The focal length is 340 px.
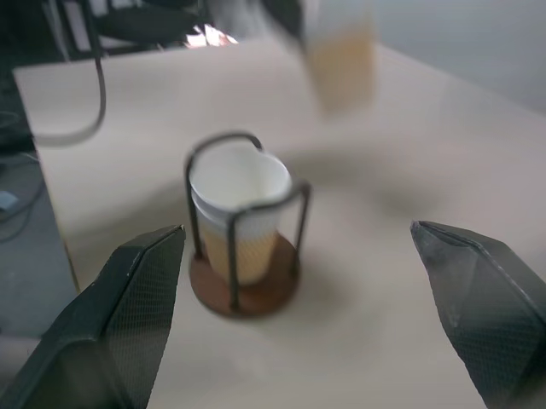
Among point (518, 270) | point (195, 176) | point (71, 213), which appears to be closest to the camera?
point (518, 270)

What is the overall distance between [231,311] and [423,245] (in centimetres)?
21.5

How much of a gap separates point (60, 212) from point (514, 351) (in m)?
0.41

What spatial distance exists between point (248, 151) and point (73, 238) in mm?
217

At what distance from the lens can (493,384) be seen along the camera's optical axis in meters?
0.07

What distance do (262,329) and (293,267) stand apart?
6.3 centimetres

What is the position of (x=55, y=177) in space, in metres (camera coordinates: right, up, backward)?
(-0.264, 0.033, -0.413)

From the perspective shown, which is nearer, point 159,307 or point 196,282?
point 159,307

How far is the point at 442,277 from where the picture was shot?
0.09m

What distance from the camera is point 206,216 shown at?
235 mm

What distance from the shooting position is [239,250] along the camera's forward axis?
24.1cm

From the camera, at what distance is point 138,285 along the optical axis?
69 millimetres

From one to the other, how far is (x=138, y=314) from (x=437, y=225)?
3.14 inches

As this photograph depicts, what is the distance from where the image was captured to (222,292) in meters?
0.29

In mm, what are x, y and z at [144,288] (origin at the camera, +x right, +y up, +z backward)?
(-26, -18, -71)

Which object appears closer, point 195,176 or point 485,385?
point 485,385

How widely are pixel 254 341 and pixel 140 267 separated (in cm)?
22.4

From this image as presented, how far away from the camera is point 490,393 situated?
69 millimetres

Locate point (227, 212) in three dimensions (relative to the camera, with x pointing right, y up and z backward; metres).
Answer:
(-0.026, -0.005, -0.212)

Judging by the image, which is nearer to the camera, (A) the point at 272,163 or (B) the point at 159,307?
(B) the point at 159,307

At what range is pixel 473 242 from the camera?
0.247ft

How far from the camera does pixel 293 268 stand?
311 mm

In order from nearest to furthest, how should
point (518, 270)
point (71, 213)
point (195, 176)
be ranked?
point (518, 270)
point (195, 176)
point (71, 213)
